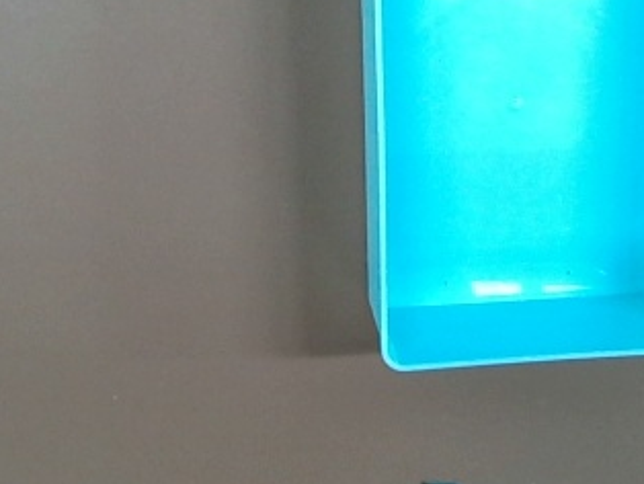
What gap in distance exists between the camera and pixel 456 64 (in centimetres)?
59.1

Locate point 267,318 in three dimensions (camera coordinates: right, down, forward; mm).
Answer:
(-43, 59, 615)

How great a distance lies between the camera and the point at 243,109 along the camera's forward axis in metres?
0.578

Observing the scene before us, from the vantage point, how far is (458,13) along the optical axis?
583 millimetres

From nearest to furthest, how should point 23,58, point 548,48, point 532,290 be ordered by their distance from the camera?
point 23,58 < point 548,48 < point 532,290

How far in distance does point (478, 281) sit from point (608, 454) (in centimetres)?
18.4

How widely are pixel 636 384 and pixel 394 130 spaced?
286mm

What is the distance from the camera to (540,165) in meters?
0.616

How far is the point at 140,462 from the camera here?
627 mm

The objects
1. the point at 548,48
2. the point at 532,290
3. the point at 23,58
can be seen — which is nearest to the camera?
the point at 23,58

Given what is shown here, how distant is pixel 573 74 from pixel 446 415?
28.0cm

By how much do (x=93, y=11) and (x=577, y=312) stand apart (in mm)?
418

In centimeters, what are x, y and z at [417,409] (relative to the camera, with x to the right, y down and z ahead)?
(7.4, 13.2, 64.5)

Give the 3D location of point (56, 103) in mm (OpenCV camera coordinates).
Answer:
(-194, -101, 560)

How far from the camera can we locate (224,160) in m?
0.585

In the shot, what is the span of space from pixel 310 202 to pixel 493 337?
0.533 feet

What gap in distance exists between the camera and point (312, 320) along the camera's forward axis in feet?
2.032

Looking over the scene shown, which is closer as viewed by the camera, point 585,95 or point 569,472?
point 585,95

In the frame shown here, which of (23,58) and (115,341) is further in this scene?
(115,341)

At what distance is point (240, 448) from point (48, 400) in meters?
0.156

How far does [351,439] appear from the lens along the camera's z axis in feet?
2.114

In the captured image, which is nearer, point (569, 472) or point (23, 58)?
point (23, 58)

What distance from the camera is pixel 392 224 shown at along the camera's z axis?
612 millimetres
